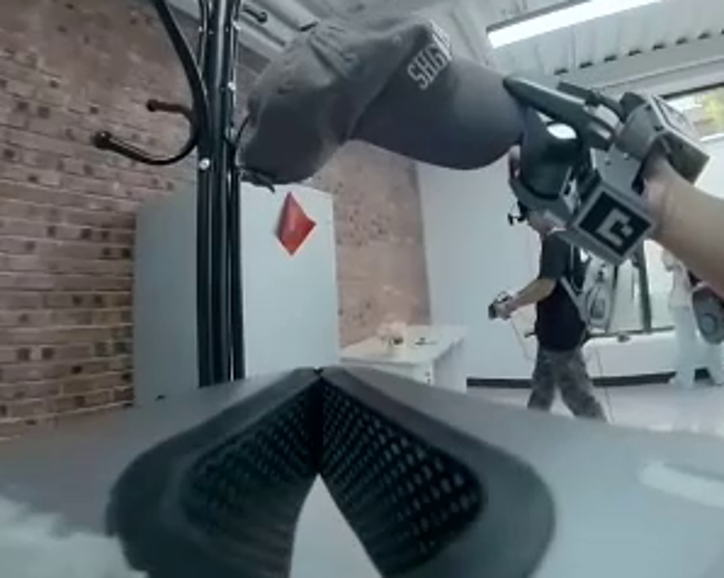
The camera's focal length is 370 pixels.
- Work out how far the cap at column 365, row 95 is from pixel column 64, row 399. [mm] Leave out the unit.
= 1353
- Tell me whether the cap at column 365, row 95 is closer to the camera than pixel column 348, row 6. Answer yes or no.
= Yes.
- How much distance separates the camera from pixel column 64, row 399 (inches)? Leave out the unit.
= 40.0
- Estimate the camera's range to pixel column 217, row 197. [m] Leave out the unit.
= 0.358
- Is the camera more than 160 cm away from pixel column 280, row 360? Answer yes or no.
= No.
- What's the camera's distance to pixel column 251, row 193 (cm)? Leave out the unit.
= 95.7
